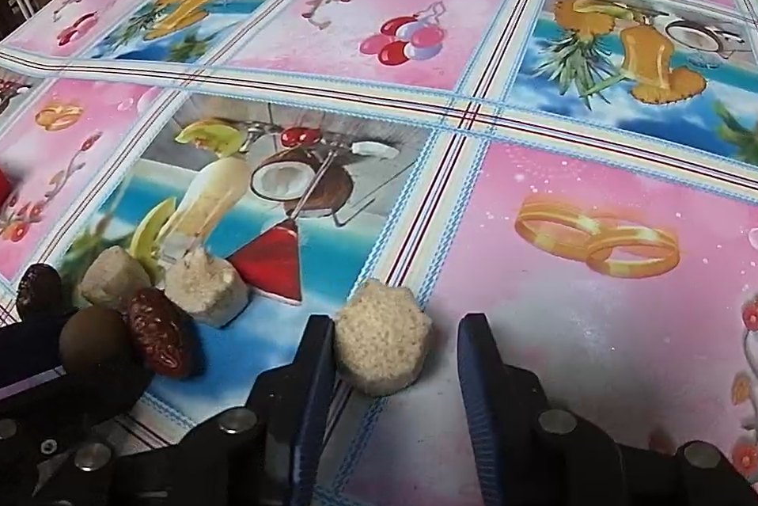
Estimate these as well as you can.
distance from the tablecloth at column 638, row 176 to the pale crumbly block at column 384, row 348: 10.8 cm.
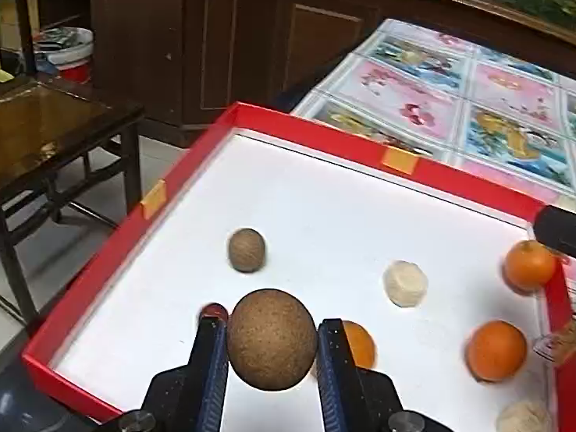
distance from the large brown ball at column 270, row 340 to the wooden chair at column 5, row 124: 98.2 cm.
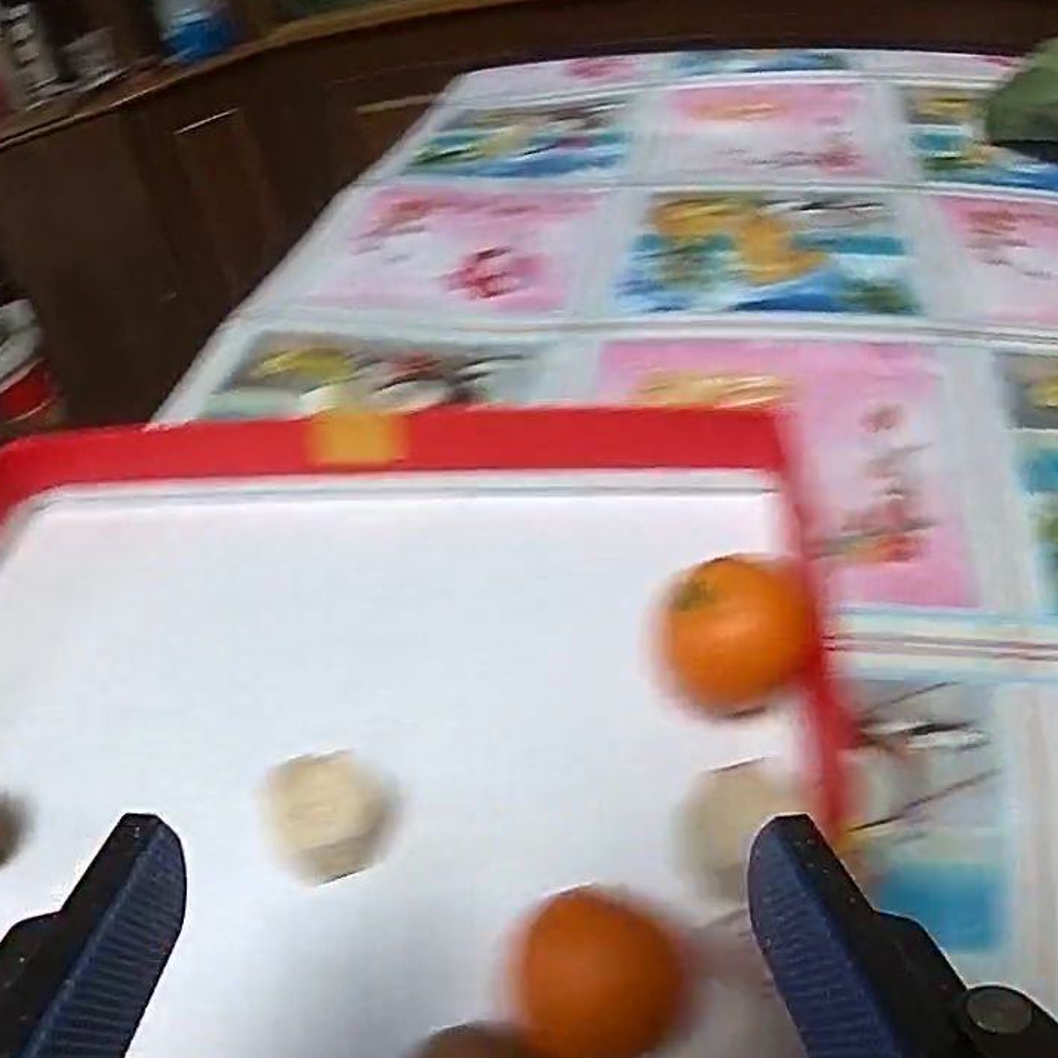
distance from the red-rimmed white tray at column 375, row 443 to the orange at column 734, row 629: 12.7 cm.
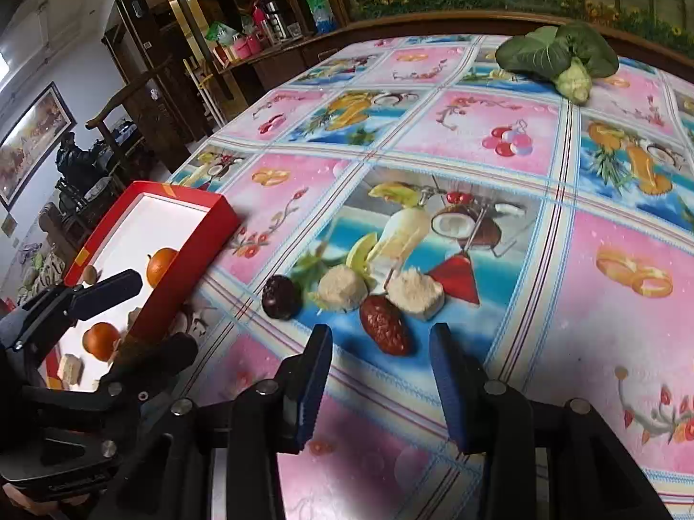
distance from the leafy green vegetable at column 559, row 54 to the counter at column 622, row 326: 26.4 cm.
